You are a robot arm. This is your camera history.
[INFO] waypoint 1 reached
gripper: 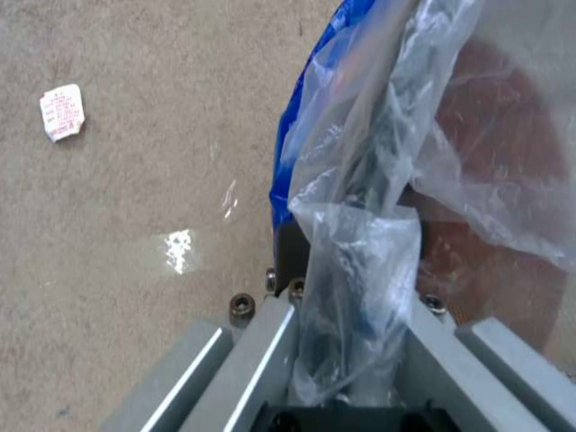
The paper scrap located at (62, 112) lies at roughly 14.1 in from the camera.
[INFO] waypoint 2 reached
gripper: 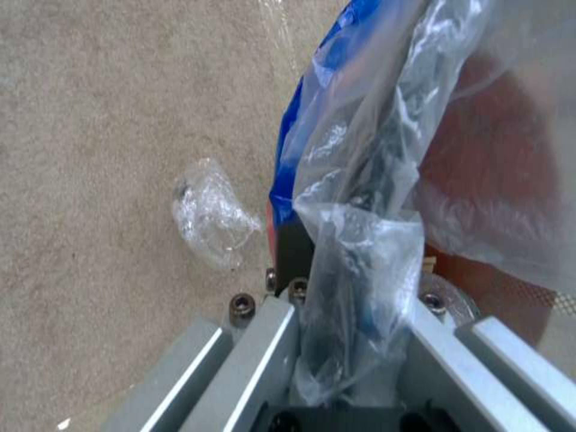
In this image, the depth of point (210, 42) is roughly 16.3 in.
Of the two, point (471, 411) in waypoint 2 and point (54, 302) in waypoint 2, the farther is point (54, 302) in waypoint 2.
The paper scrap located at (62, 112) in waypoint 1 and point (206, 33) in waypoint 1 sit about 7.6 in from each other.
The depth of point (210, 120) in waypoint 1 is 15.3 in.
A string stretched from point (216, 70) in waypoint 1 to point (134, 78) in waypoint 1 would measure 4.1 in.
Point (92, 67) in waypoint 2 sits 13.9 in from the camera.
